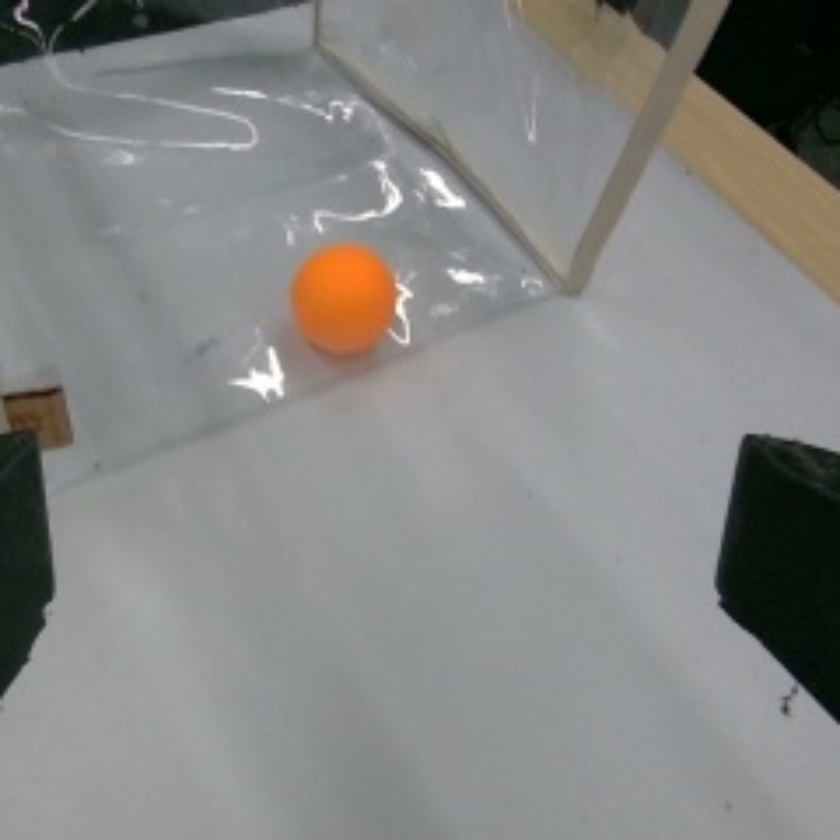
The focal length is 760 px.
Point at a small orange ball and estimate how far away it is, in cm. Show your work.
Location: (344, 278)
Edge pixels: (343, 246), (343, 355)
Span in pixels = 355 - 246 = 109 px
Actual span ≈ 4.0 cm
Distance from the camera = focal length * actual span / span in pixels = 760 * 4.0 / 109 = 27.9 cm
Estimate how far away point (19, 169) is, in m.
0.339
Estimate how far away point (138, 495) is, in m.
0.262
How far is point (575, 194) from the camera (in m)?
0.316
